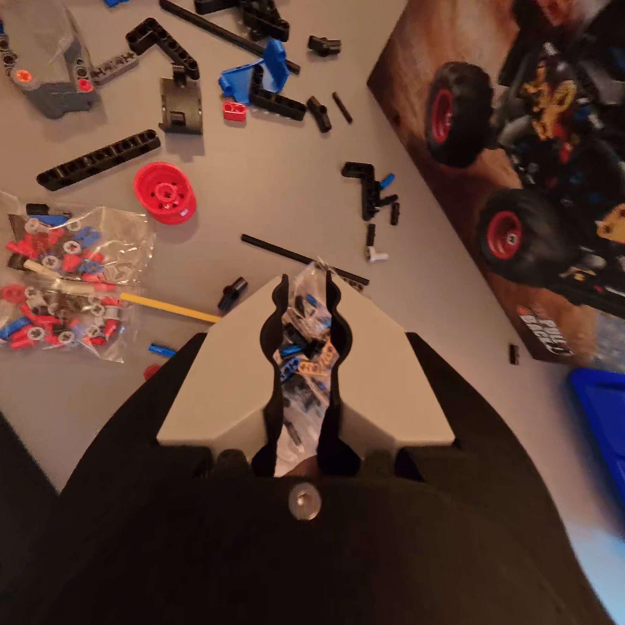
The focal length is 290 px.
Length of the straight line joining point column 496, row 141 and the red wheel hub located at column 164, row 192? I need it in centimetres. roughly 19.7 centimetres
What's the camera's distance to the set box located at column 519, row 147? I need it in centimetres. roughly 15.5 centimetres
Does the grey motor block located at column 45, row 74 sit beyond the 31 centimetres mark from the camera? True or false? false
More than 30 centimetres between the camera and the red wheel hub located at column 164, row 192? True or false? false
